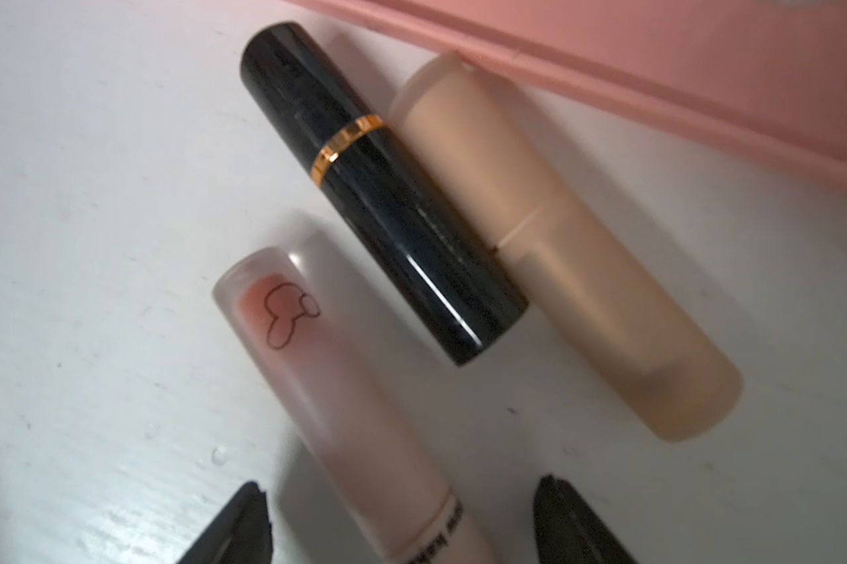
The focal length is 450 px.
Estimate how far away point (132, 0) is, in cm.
12.0
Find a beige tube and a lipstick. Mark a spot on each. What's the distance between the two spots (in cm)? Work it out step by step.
Beige tube: at (566, 261), depth ≈ 8.6 cm
Lipstick: at (439, 264), depth ≈ 8.8 cm
Offset across the image ≈ 2.4 cm
Depth offset = 8.8 − 8.6 = 0.2 cm
Straight-line distance = √(offset across the image² + depth offset²) = √(2.4² + 0.2²) = 2.4 cm
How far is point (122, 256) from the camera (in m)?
0.11
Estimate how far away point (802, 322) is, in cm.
9.6
